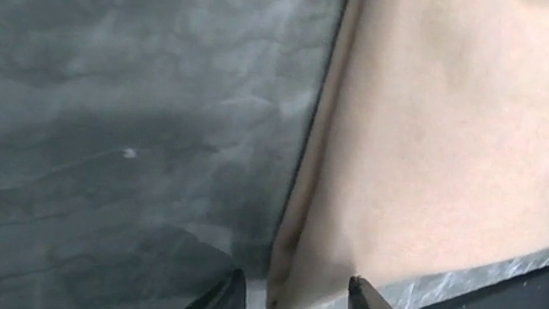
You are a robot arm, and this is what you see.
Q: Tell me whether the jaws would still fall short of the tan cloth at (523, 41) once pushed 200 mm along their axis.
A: no
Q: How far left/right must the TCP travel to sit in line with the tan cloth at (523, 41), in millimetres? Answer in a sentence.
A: The lateral shift required before the jaws line up with the tan cloth at (523, 41) is 69 mm to the right.
